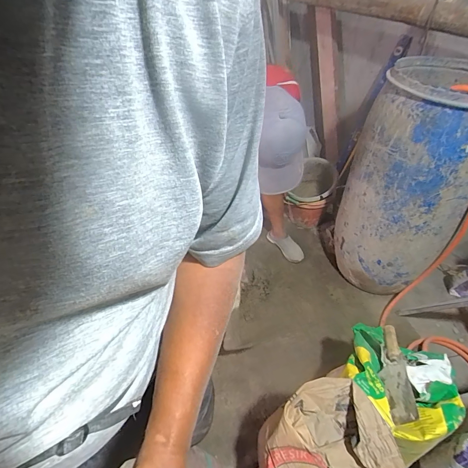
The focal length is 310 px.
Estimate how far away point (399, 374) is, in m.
0.849
